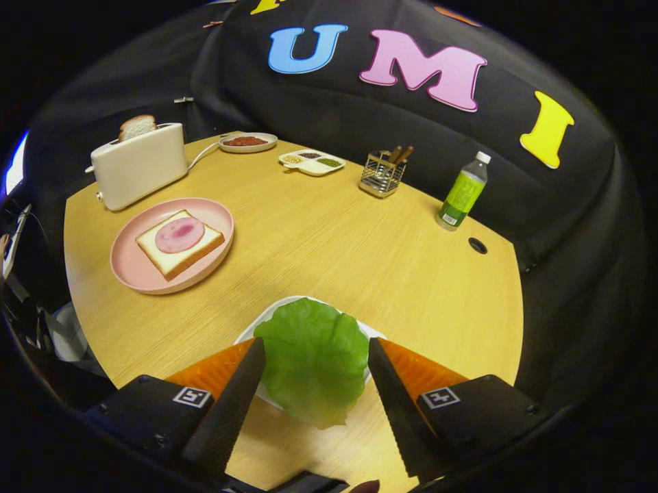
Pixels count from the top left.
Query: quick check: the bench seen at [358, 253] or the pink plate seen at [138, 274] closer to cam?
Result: The pink plate.
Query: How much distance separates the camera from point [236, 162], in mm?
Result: 534 mm.
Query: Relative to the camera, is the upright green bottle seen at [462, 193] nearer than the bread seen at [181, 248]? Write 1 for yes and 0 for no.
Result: 0
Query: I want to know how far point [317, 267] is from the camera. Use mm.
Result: 309 mm.
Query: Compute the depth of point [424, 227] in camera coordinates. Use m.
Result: 0.444 m.
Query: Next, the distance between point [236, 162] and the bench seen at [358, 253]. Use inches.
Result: 17.5 in.
